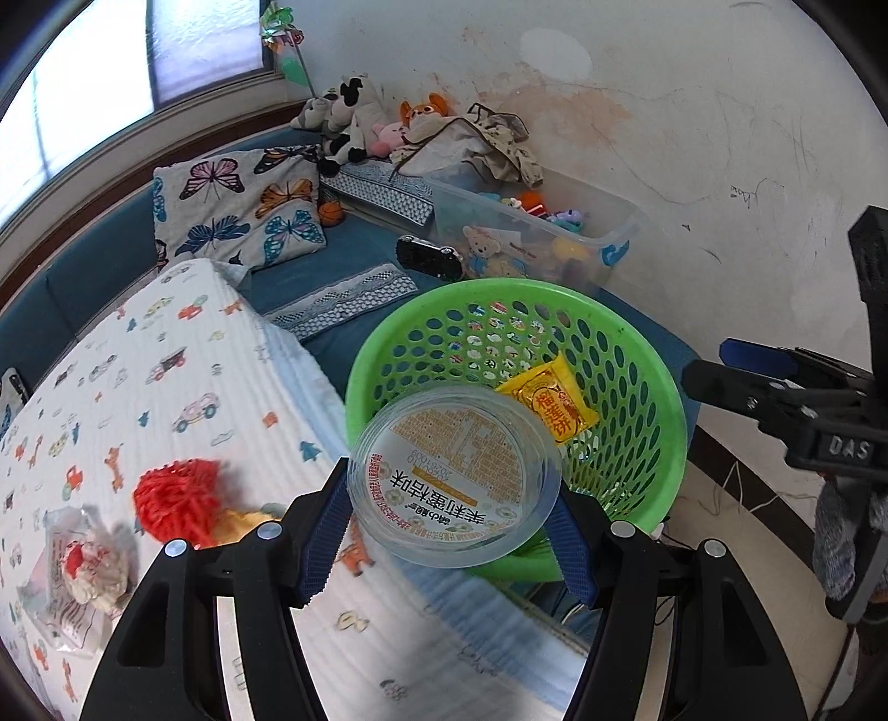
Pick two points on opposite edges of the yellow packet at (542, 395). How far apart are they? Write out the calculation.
Real size ≈ 8.7 cm
Endpoints: (528, 370), (569, 439)
Apparent size = √((569 − 528)² + (439 − 370)²) = 80 px
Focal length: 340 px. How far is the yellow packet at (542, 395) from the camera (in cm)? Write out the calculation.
Distance = focal length × real size / apparent size = 340 × 8.7 / 80 = 37.0 cm
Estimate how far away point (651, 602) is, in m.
0.047
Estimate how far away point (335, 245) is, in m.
0.949
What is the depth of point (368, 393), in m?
0.244
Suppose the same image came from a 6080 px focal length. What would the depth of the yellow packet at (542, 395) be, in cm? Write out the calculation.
Distance = focal length × real size / apparent size = 6080 × 8.7 / 80 = 661.2 cm
